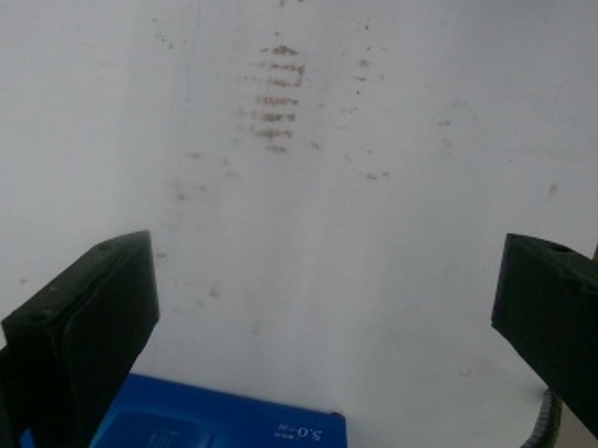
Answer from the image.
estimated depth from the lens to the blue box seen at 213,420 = 0.290 m
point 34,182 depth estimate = 0.300 m
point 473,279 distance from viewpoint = 0.296 m
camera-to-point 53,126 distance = 0.291 m
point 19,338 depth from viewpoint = 0.059 m
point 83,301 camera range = 0.067 m
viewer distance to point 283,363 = 0.313 m
